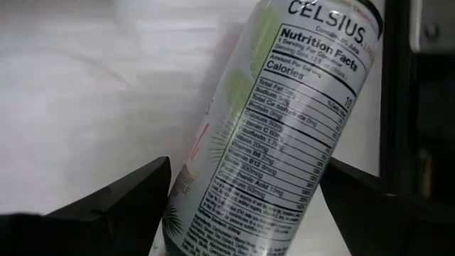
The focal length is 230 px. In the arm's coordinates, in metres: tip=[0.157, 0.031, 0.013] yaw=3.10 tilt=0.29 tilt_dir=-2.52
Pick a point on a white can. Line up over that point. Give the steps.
White can: at (284, 121)
Spot straight below the gripper: (248, 167)
Offset right in the picture ≈ 0.000 m
Offset up in the picture ≈ 0.028 m
Picture right, in the arm's axes = (cos(yaw), sin(yaw)) = (cos(3.10), sin(3.10)) = (-0.999, 0.042)
Picture up, in the arm's axes = (-sin(yaw), cos(yaw)) = (-0.042, -0.999)
Move = offset right * picture right + offset up * picture up = 0.000 * (-0.999, 0.042) + 0.028 * (-0.042, -0.999) = (-0.001, -0.028) m
Target = tip + move = (0.157, 0.031) + (-0.001, -0.028) = (0.156, 0.003) m
Length of the move = sqrt((-0.001)^2 + (-0.028)^2) = 0.028 m
Already lined up (within 0.02 m)? 0.028 >= 0.02, so no
